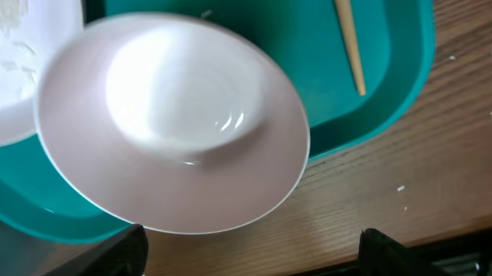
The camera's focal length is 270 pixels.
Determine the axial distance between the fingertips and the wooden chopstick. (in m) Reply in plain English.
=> The axial distance from the jaws to the wooden chopstick is 0.08m.
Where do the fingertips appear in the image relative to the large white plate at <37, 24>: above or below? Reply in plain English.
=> The fingertips appear below the large white plate at <37, 24> in the image.
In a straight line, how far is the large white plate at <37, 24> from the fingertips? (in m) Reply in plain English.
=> Measured from the fingertips, the large white plate at <37, 24> is 0.14m away.
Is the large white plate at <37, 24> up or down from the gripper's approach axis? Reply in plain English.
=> For pointing at the large white plate at <37, 24>, the required vertical shift in the gripper's own frame is up.
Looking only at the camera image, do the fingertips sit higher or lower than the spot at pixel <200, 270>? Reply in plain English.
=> In the camera image, the fingertips appear higher than the spot at pixel <200, 270>.
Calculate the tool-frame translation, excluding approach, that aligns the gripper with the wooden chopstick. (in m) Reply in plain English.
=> The sideways and vertical offset from the gripper's axis to the wooden chopstick is 0.06m right and 0.05m up.
